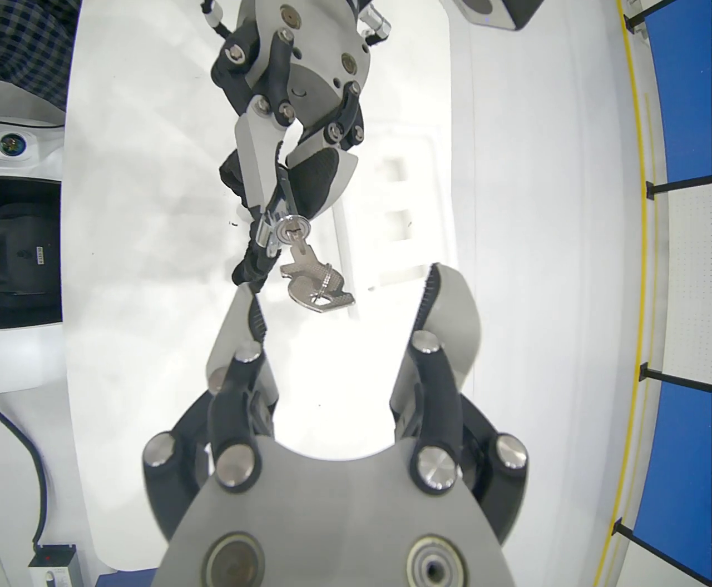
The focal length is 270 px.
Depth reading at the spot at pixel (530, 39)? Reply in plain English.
From where the picture was taken, the spot at pixel (530, 39) is about 1406 mm away.

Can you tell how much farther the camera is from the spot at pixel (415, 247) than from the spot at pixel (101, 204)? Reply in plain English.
Measured from the camera, the spot at pixel (415, 247) sits behind the spot at pixel (101, 204) by 129 mm.

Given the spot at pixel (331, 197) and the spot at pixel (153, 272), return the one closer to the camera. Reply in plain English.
Depth-wise, of the spot at pixel (331, 197) and the spot at pixel (153, 272), the nearer is the spot at pixel (331, 197).

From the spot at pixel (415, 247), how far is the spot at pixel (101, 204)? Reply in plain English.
The distance from the spot at pixel (415, 247) to the spot at pixel (101, 204) is 454 mm.

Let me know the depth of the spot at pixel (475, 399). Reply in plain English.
The distance from the camera to the spot at pixel (475, 399) is 1361 mm.

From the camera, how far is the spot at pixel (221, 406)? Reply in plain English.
In this image, the depth of the spot at pixel (221, 406) is roughly 73 mm.

